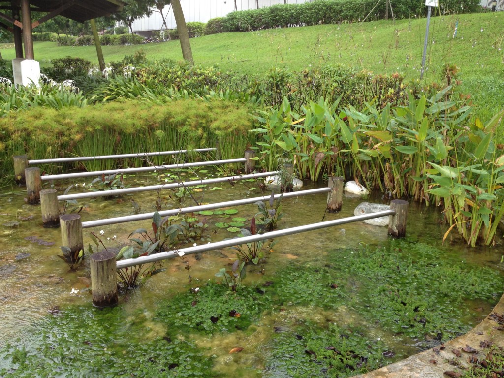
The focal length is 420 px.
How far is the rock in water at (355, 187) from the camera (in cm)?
451.6
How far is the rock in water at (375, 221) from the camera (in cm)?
382.8
